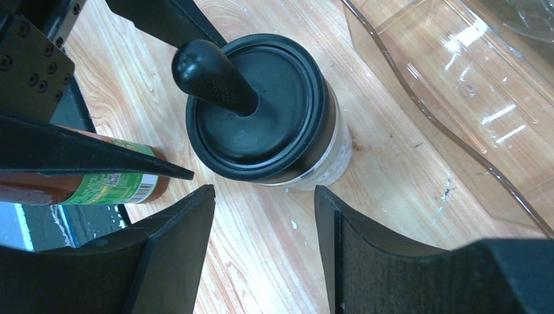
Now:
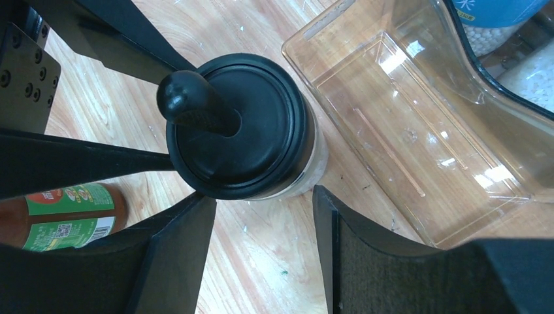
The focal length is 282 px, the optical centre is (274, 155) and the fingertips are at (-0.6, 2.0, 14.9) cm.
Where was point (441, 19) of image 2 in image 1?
out of view
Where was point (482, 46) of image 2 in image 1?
out of view
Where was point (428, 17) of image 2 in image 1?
out of view
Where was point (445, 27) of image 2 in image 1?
out of view
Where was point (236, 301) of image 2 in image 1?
[276, 263]
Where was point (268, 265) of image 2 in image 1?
[310, 227]
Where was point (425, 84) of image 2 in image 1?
[487, 34]
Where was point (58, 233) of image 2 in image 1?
[108, 180]
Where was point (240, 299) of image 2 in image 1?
[279, 261]
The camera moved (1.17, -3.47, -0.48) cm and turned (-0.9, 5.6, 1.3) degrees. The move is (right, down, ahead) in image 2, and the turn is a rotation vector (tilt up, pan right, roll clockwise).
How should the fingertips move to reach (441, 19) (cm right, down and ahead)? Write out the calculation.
Same point in image 1: out of view, so can't triangulate
Depth ≈ 15.7 cm
Right of the camera ≈ 9.5 cm
Down from the camera ≈ -7.6 cm
Offset = (right, down, depth) - fingertips = (9.5, -7.6, 15.7) - (-0.6, 2.0, 14.9) = (10.1, -9.6, 0.8) cm
Between the fingers? no
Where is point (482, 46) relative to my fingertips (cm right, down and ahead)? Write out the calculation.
Same point in image 1: out of view, so can't triangulate
Depth ≈ 18.0 cm
Right of the camera ≈ 13.5 cm
Down from the camera ≈ -7.1 cm
Offset = (right, down, depth) - fingertips = (13.5, -7.1, 18.0) - (-0.6, 2.0, 14.9) = (14.1, -9.1, 3.1) cm
Between the fingers? no
